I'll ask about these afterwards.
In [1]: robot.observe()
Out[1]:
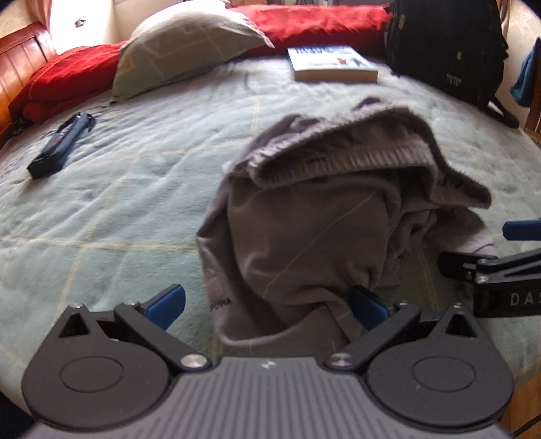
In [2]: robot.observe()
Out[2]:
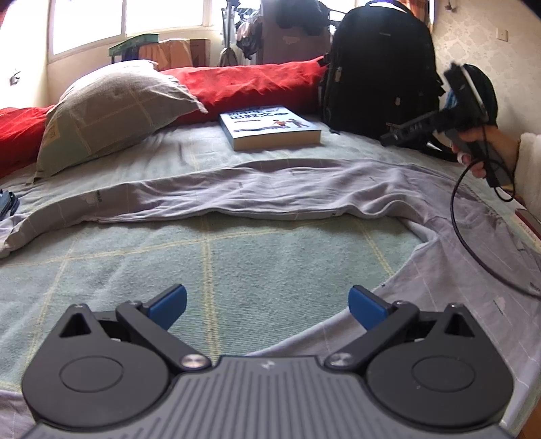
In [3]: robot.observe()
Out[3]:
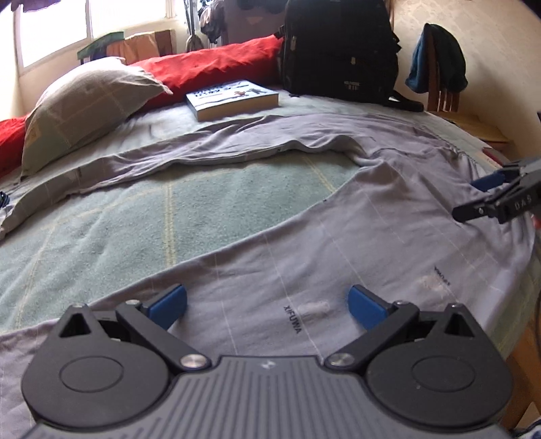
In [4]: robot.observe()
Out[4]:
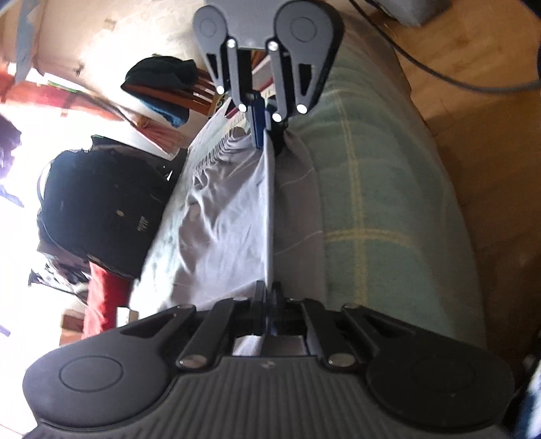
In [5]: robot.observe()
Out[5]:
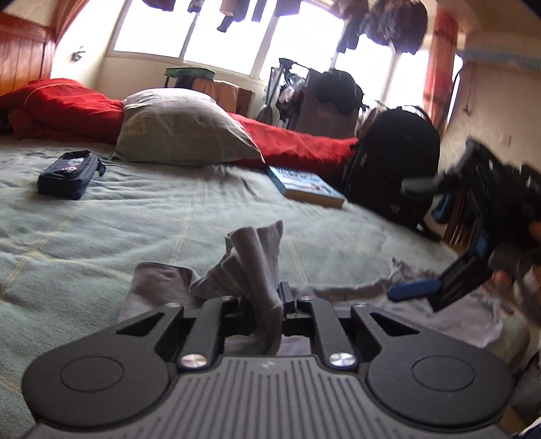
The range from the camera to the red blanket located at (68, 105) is 56.0 centimeters.
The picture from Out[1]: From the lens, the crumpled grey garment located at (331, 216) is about 14.1 centimeters away.
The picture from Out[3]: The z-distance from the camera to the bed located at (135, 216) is 22.0 centimeters.
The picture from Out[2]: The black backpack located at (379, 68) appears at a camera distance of 50.4 centimeters.
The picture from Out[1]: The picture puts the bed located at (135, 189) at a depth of 25.7 centimeters.
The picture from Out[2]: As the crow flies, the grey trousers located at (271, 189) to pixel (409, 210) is 17.2 centimeters.
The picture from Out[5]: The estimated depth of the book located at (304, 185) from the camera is 70.9 centimeters.
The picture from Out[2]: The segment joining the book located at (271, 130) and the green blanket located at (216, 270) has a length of 35.8 centimeters.
